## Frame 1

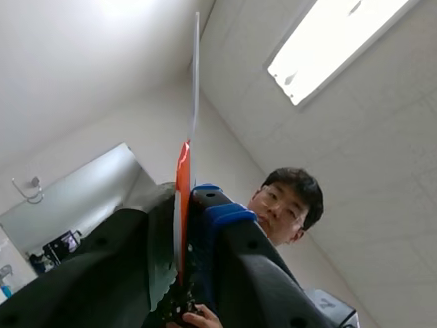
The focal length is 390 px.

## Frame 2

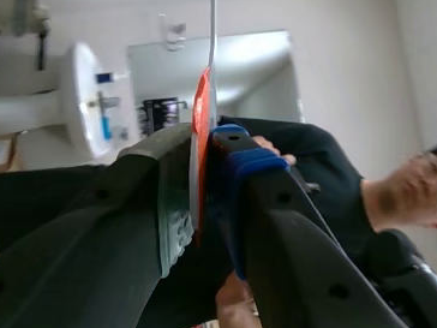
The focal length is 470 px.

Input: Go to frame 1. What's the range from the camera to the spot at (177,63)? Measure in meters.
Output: 2.51 m, roughly.
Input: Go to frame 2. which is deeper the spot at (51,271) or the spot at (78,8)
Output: The spot at (78,8) is further away.
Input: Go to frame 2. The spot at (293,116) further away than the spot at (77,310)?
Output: yes
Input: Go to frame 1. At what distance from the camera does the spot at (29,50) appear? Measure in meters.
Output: Maybe 1.58 m.
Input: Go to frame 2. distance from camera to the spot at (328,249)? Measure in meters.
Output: I'd say 0.08 m.
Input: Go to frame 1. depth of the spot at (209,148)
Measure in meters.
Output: Approximately 2.72 m.
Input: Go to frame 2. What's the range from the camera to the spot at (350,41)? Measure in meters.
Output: I'd say 2.56 m.
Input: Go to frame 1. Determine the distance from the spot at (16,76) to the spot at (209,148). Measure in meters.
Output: Somewhere around 1.34 m.
